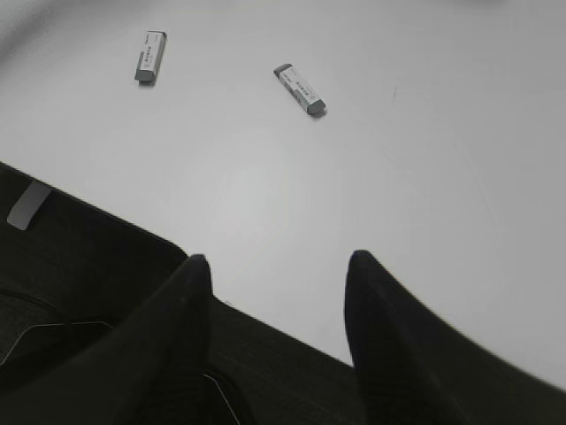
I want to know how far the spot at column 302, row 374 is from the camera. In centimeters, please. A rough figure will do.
about 97 cm
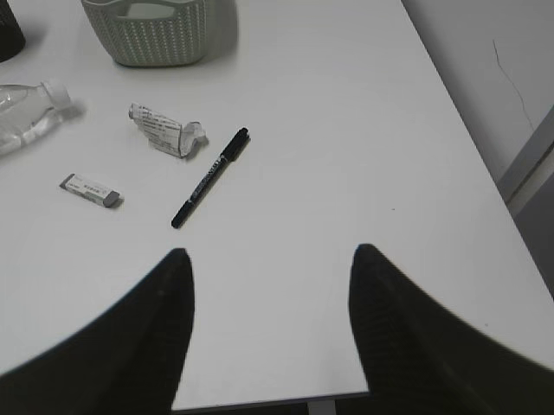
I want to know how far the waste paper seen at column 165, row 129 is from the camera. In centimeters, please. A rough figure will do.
about 42 cm
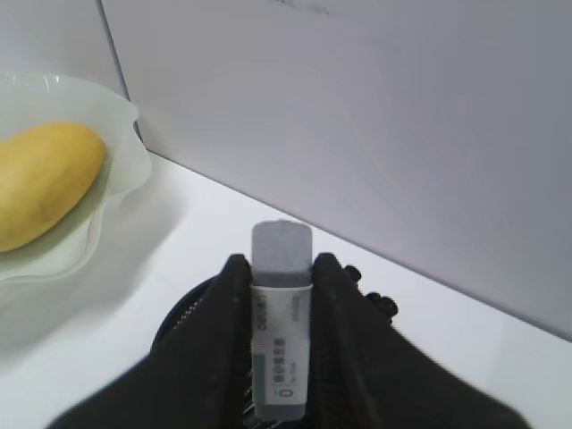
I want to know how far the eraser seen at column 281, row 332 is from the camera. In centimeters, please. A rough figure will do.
about 11 cm
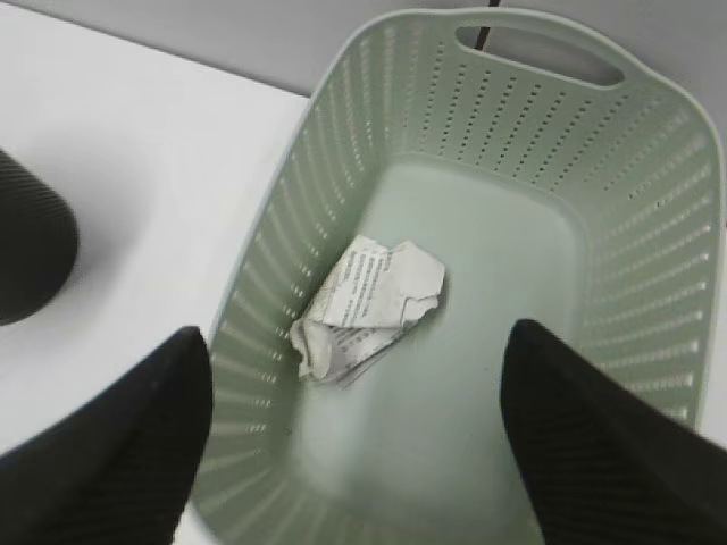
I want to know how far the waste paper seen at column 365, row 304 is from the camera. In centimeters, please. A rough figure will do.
about 25 cm
